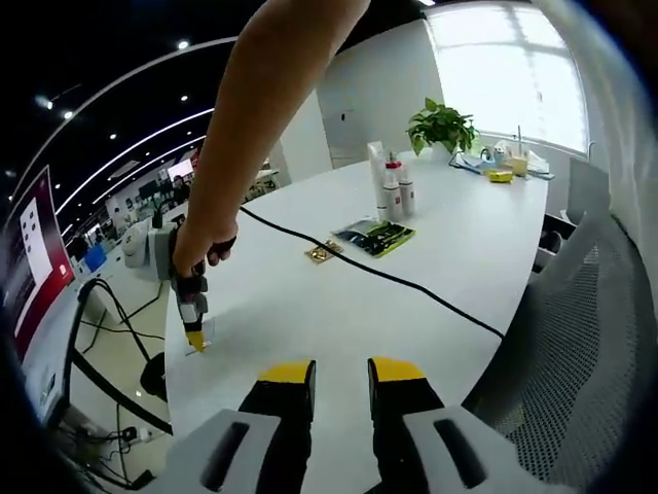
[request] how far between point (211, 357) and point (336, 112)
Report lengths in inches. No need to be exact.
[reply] 150 in
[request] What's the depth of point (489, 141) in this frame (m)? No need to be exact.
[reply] 1.65 m
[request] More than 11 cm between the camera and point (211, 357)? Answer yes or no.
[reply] Yes
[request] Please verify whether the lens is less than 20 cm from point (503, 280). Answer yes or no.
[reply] No
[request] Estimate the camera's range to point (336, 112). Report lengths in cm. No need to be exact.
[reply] 303 cm
